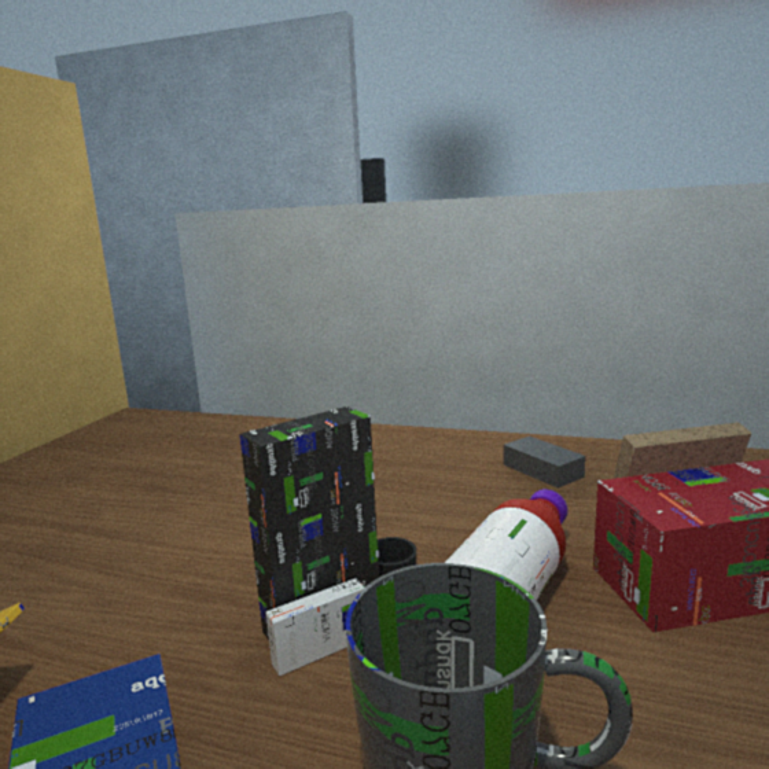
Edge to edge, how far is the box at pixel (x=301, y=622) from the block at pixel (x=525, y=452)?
About 0.262 m.
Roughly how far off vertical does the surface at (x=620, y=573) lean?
About 0 degrees.
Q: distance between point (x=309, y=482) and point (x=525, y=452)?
About 0.305 m.
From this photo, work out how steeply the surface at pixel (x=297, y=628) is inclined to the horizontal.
About 90 degrees.
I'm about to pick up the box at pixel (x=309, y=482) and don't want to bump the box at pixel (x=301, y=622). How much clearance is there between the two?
About 0.004 m.
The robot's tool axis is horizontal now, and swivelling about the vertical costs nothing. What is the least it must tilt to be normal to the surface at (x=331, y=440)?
About 0 degrees.
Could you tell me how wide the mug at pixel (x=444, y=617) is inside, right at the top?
About 0.082 m.
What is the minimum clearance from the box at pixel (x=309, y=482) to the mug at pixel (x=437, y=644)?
About 0.082 m.
